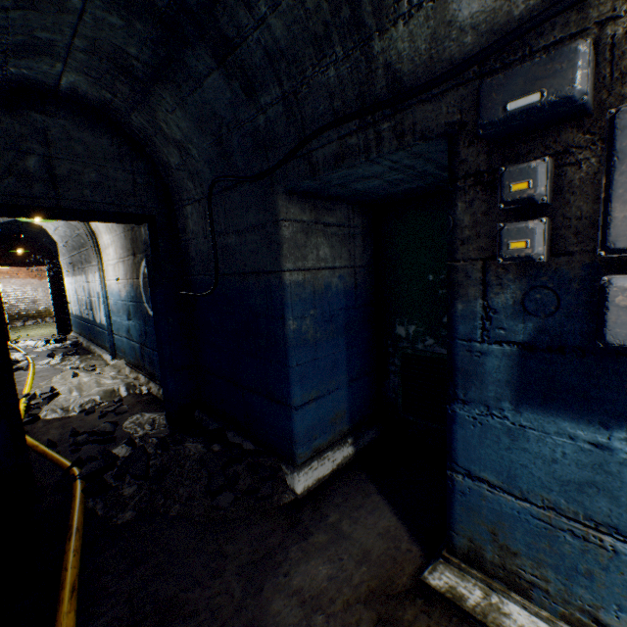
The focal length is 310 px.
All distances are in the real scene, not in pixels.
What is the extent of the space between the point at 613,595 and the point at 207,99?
319cm

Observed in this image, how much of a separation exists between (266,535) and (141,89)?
10.4 ft

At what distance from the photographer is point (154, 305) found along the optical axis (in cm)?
316

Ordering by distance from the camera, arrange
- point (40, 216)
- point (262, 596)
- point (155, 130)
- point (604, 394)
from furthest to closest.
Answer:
point (155, 130)
point (40, 216)
point (262, 596)
point (604, 394)

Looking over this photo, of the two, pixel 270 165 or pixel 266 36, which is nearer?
pixel 266 36

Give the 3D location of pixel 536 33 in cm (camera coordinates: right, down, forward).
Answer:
(73, -92, 103)

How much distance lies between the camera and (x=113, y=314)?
5680mm

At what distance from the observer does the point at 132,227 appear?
418 cm

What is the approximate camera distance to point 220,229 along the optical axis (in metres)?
2.64

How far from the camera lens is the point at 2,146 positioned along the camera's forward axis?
2297 mm

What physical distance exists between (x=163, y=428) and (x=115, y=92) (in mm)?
3055

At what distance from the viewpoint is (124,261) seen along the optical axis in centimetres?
471

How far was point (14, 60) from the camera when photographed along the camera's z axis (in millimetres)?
2018

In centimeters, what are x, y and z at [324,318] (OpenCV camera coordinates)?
(9, 4, 243)

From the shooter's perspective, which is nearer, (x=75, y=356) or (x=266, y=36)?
(x=266, y=36)

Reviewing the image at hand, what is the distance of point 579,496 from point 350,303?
5.91 feet

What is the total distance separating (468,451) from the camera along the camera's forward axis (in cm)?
140

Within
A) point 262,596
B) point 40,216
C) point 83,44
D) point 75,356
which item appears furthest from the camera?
point 75,356

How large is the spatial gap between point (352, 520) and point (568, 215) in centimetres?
199

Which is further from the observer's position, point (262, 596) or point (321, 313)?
point (321, 313)

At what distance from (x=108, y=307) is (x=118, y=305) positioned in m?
0.60

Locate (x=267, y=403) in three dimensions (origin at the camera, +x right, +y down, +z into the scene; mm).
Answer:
(-363, 714, 2498)

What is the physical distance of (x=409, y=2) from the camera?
1.22 meters
